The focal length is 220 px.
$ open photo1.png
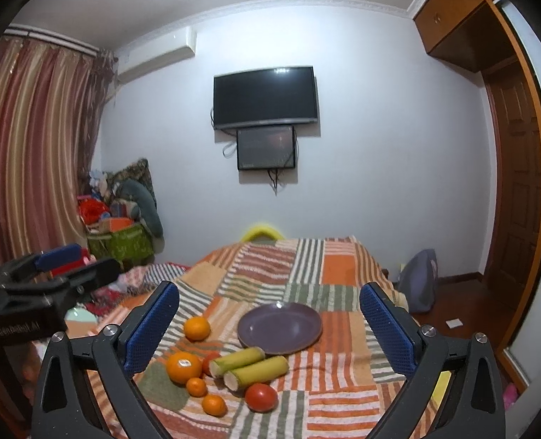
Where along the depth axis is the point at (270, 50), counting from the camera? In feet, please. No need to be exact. 4ft
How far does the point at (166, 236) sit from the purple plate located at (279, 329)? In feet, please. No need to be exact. 5ft
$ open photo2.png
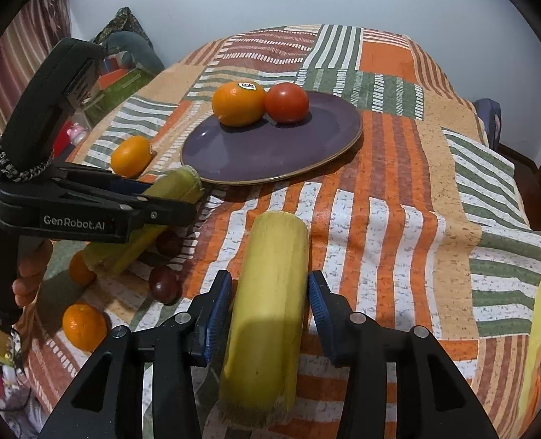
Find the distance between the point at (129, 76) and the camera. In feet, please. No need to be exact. 3ft
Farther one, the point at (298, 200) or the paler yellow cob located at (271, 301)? the point at (298, 200)
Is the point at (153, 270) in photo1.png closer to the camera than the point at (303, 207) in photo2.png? no
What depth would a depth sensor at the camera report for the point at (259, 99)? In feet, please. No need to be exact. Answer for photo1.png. 4ft
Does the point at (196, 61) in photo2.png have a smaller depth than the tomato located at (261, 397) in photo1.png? no
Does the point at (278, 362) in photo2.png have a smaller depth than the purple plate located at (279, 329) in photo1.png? yes
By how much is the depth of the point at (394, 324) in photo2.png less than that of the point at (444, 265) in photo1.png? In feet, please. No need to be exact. 4ft
